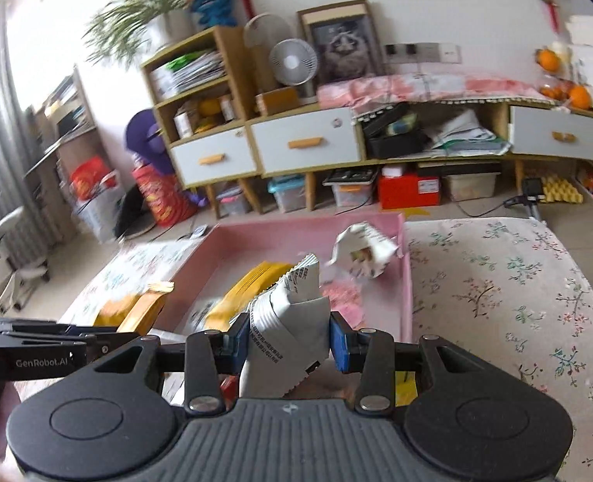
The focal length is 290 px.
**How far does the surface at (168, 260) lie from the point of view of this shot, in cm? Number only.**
45.3

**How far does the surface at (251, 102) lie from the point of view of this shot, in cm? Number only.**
101.4

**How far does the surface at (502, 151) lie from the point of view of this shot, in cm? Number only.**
76.0

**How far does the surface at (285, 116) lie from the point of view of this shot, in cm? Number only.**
94.1

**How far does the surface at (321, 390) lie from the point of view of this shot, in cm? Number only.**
19.0

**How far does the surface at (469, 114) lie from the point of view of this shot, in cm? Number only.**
81.8

